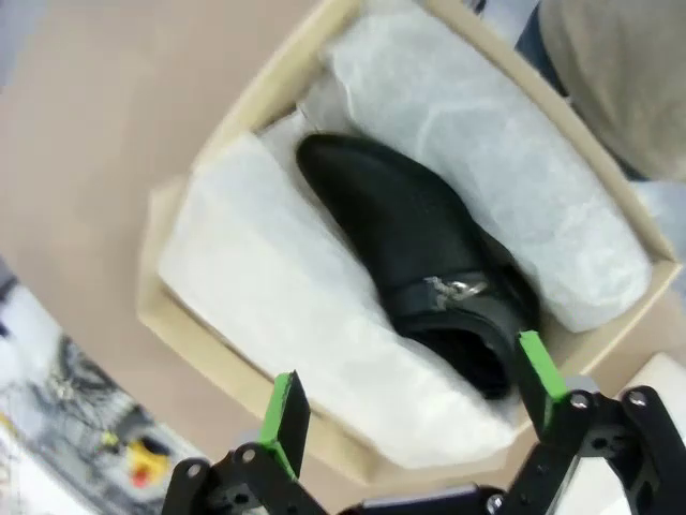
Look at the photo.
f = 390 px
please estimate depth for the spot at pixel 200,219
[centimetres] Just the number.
27.6

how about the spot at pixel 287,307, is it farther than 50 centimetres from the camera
Nope.

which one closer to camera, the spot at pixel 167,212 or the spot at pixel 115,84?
spot at pixel 167,212

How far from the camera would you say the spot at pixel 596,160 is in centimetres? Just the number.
23.5

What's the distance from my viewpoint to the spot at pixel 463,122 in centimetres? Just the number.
24.8

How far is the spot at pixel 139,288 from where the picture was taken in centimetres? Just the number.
35.6

